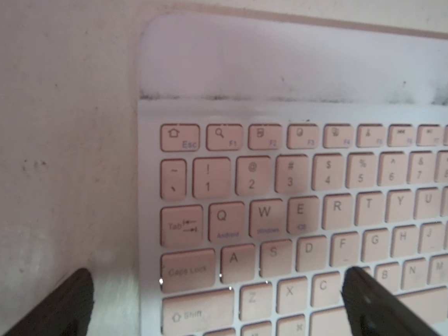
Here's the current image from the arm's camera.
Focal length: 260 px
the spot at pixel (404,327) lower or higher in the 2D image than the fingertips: Lower.
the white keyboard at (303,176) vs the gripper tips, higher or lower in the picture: Higher.
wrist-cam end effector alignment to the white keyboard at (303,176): 3.7 centimeters right / 2.2 centimeters up.
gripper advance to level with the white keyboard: 3.2 centimeters.
